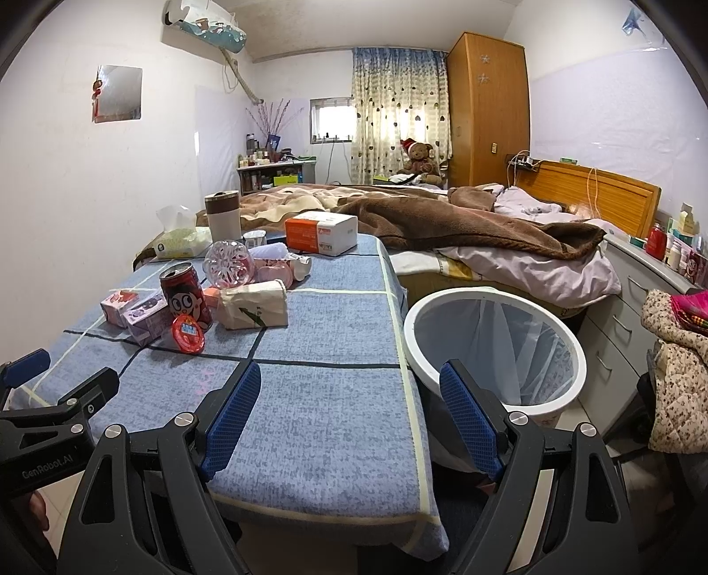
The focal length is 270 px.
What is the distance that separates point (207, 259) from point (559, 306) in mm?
908

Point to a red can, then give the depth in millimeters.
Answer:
(185, 297), 284 millimeters

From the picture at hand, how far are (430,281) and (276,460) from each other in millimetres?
692

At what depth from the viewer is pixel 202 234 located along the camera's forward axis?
0.592 meters

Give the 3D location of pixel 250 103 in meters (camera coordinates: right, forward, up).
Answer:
(-1.078, 2.348, 2.111)

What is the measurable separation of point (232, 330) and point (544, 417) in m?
0.357

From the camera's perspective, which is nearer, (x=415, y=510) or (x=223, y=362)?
(x=415, y=510)

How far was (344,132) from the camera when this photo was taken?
2.562 meters

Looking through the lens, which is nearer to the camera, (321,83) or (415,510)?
(415,510)

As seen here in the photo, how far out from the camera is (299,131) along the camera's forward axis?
2.569 m

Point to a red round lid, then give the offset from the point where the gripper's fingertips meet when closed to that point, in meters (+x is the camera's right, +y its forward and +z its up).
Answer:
[188,334], offset (-0.184, 0.145, -0.010)

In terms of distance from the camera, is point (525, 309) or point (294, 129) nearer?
point (525, 309)

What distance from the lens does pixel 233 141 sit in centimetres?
223.4

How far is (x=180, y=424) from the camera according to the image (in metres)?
0.066

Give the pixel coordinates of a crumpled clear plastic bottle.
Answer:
(230, 264)

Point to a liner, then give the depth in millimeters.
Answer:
(496, 350), 386 millimeters

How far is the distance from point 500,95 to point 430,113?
0.883 meters

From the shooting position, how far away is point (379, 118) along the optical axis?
2376mm

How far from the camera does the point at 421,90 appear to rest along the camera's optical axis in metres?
2.164

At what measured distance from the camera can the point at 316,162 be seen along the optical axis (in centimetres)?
272.1

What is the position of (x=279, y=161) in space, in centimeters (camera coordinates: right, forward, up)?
(-67.8, 246.0, 133.0)

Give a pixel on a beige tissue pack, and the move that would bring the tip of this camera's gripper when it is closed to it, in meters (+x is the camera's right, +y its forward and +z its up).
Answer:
[253,304], offset (-0.115, 0.191, 0.024)
